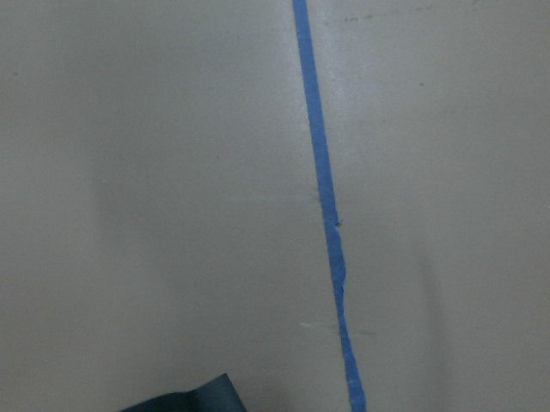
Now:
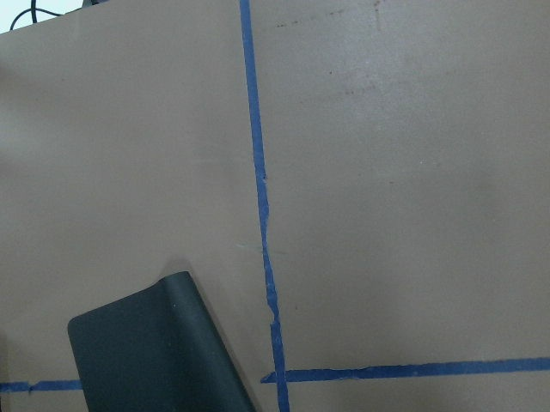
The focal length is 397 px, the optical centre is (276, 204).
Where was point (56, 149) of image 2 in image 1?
[2, 176]
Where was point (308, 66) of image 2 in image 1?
[390, 74]
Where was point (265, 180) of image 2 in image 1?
[337, 227]
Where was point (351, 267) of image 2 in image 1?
[470, 352]
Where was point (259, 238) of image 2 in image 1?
[333, 311]
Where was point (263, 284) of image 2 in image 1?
[343, 381]
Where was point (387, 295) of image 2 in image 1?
[522, 391]
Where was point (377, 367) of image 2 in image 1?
out of view
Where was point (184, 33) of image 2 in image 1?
[210, 20]
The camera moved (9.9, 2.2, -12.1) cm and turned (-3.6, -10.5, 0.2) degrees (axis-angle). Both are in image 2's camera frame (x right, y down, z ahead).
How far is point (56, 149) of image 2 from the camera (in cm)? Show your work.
In image 1: (2, 176)
Lens distortion: small
Corrected for the turn = (2, 176) rotated by (3.6, 10.5, -0.2) degrees = (97, 155)
Shift in x = 97 - 56 = 41 px
Pixels from centre = 97 - 276 = -179 px
Depth = (focal length × move right - pixels from centre × move ahead) / shift = (397 × 9.9 - (-179) × (-12.1)) / 41 = (3930.3 - 2165.9) / 41 = 1764.4 / 41 = 43.0 cm
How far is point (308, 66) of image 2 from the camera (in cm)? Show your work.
In image 1: (390, 74)
Lens distortion: small
Corrected for the turn = (390, 74) rotated by (3.6, 10.5, -0.2) degrees = (478, 34)
Shift in x = 478 - 308 = 170 px
Pixels from centre = 478 - 276 = 202 px
Depth = (focal length × move right - pixels from centre × move ahead) / shift = (397 × 9.9 - 202 × (-12.1)) / 170 = (3930.3 - (-2444.2)) / 170 = 6374.5 / 170 = 37.5 cm
